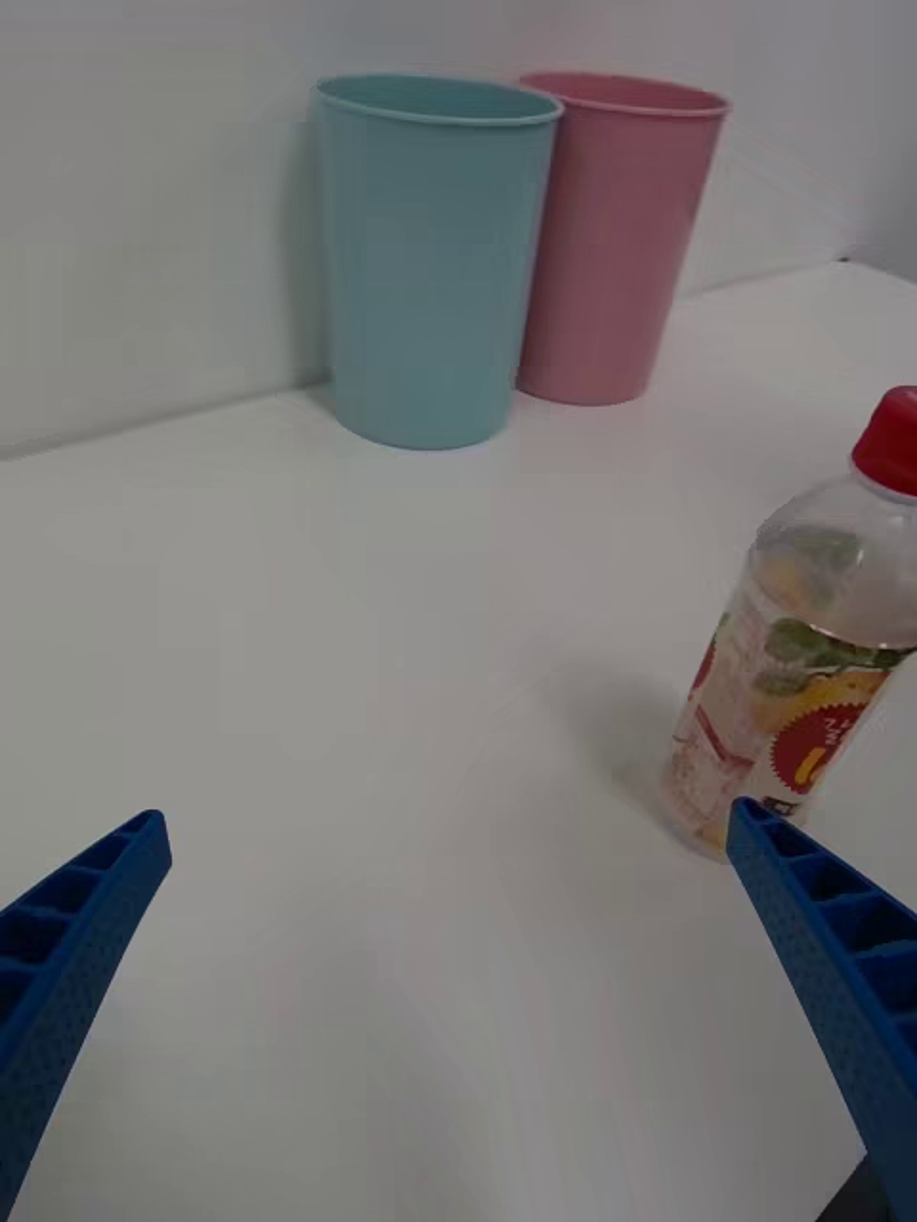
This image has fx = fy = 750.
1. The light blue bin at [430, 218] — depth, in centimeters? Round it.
Close to 47 centimeters.
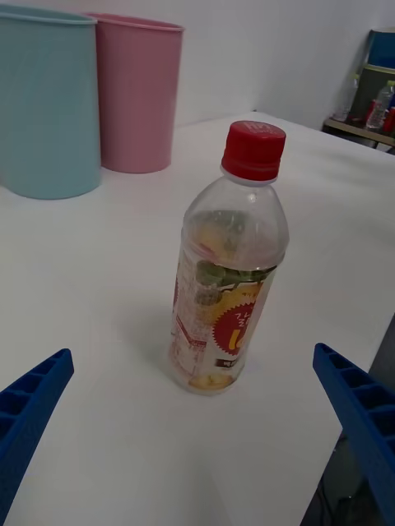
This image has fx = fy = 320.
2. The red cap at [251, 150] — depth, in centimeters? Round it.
Close to 16 centimeters.
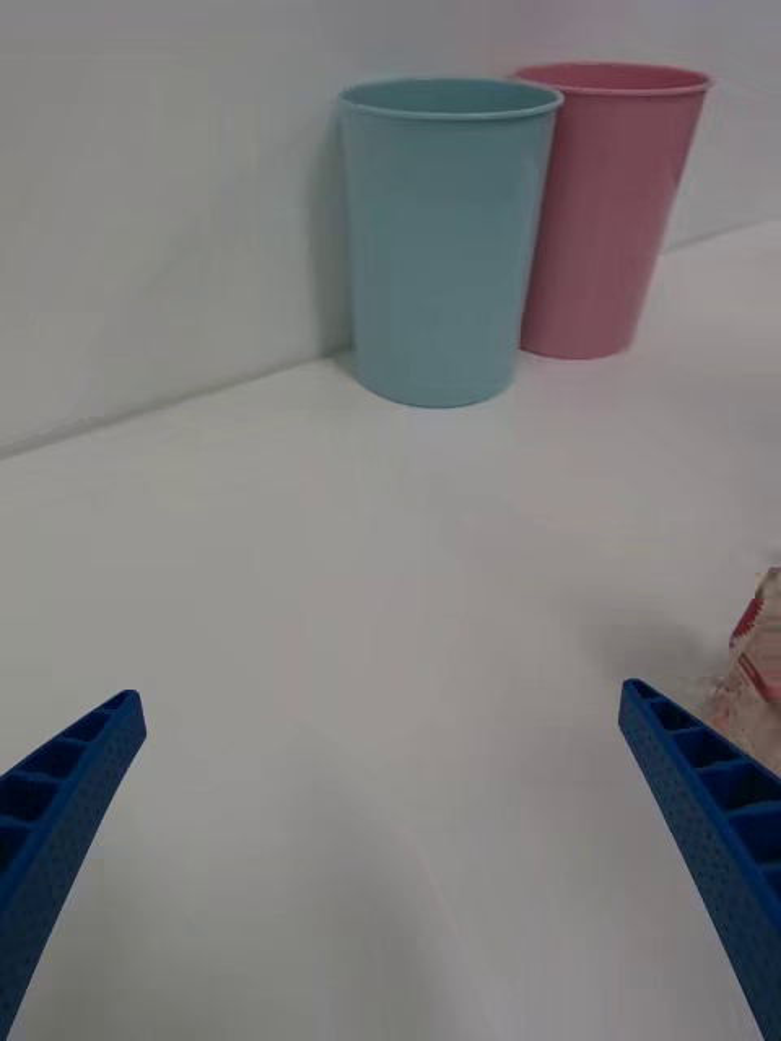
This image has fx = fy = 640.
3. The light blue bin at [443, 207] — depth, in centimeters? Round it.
Close to 45 centimeters.
